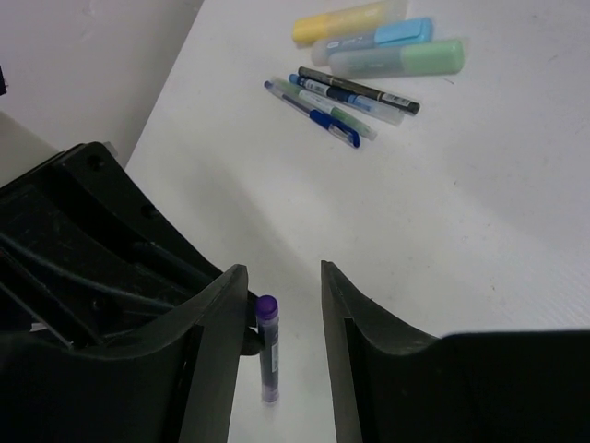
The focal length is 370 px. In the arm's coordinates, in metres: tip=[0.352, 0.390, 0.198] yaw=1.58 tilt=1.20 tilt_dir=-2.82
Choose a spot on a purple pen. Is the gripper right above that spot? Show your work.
Purple pen: pixel (267, 305)
Where the gripper would land: (426, 286)
Error right in the picture: about -0.011 m
Error up in the picture: about -0.013 m
Picture right, in the arm's axes = (cos(yaw), sin(yaw)) = (cos(1.58), sin(1.58)) = (-0.009, 1.000)
Picture up, in the arm's axes = (-sin(yaw), cos(yaw)) = (-1.000, -0.009)
Move = error right * picture right + error up * picture up = -0.011 * (-0.009, 1.000) + (-0.013) * (-1.000, -0.009) = (0.013, -0.011) m
Goal = tip + move = (0.352, 0.390) + (0.013, -0.011) = (0.365, 0.379) m
Distance to move = sqrt(0.013^2 + (-0.011)^2) = 0.017 m
Lined up (within 0.02 m)? 0.017 < 0.02, so yes
